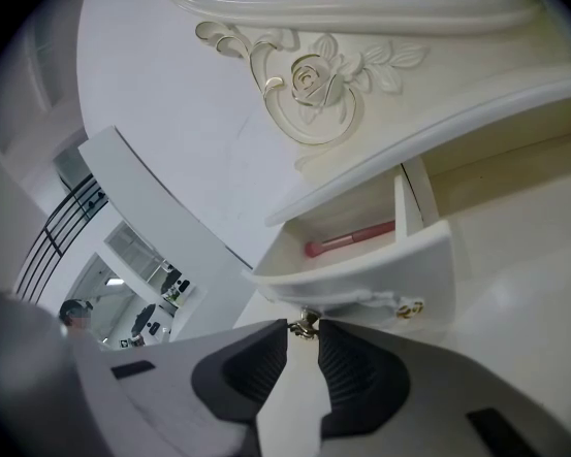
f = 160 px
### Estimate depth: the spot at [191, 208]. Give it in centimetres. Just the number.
73.7

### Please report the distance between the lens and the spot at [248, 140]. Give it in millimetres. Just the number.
309

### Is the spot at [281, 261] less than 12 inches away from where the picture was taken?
yep

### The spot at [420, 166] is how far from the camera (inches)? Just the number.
3.5

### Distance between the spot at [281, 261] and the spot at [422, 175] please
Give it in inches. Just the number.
6.2

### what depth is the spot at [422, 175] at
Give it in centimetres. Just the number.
9.2

